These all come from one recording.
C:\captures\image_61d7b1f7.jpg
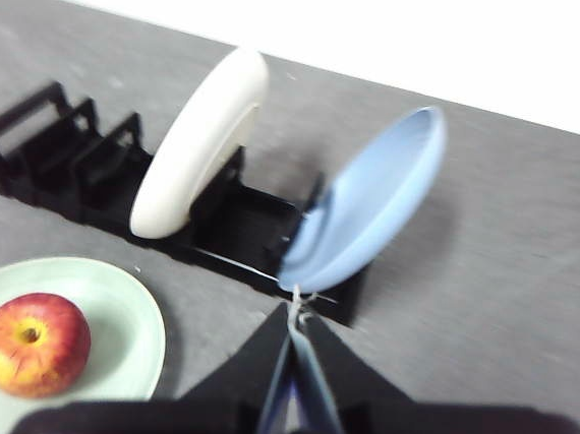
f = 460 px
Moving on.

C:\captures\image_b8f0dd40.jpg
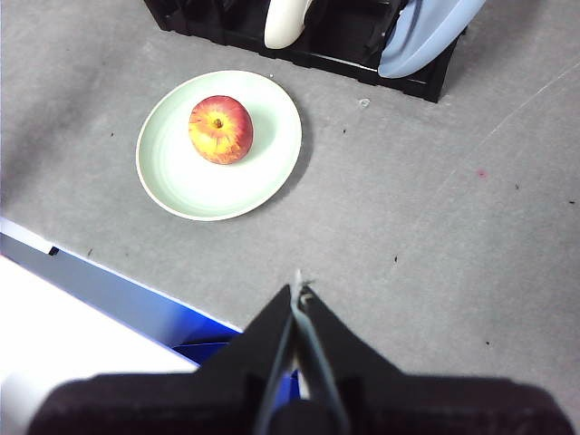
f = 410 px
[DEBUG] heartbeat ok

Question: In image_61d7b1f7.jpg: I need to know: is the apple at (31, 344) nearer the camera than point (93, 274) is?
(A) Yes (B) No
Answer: (A)

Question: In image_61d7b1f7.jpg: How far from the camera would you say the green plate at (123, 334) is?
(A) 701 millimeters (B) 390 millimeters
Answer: (B)

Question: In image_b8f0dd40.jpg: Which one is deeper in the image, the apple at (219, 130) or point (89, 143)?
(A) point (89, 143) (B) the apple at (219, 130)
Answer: (A)

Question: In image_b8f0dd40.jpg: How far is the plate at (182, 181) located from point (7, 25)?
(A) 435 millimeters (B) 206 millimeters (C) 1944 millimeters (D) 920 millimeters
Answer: (A)

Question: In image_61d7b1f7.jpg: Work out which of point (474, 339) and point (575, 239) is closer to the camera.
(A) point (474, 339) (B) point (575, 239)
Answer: (A)

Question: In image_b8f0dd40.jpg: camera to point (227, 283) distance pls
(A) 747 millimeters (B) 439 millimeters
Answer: (B)

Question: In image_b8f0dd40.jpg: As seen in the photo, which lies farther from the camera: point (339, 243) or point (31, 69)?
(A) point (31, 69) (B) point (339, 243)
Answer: (A)

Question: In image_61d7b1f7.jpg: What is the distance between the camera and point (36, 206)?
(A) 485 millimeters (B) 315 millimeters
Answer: (A)

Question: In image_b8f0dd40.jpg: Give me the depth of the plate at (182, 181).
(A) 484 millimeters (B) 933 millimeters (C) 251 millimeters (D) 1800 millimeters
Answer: (A)

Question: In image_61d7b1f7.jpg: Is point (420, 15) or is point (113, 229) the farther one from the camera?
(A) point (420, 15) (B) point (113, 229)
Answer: (A)

